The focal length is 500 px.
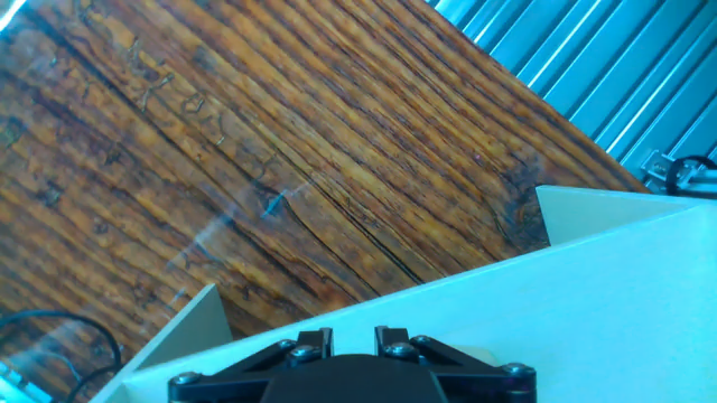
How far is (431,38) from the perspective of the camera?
1.844 ft

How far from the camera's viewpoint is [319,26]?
55.2cm

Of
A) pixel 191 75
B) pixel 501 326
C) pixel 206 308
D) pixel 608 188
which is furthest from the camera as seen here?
pixel 608 188

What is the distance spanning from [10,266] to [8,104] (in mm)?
173

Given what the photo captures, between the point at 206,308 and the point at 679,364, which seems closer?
the point at 679,364

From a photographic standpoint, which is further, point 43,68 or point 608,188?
point 608,188

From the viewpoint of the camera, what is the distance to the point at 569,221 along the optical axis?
1.713ft

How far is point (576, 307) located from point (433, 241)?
25.7 cm

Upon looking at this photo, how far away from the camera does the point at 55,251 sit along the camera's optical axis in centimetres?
54.7

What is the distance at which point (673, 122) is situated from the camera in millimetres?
586

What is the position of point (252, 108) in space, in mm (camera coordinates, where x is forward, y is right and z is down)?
(552, -119, -97)

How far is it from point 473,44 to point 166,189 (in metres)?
0.37

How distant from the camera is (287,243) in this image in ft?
1.85

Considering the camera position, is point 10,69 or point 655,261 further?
point 10,69

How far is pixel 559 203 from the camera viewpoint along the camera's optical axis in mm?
532

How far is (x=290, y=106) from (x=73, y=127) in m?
0.23

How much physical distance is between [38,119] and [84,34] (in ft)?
0.33

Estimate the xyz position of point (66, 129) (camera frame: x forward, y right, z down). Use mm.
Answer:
(538, -312, -72)

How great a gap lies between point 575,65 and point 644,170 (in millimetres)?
146

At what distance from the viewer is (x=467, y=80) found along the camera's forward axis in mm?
568

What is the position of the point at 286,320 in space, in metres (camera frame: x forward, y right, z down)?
(0.570, -0.085, 0.139)

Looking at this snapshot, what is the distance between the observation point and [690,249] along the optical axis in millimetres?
328

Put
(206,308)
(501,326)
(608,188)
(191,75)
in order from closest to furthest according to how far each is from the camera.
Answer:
(501,326) < (206,308) < (191,75) < (608,188)
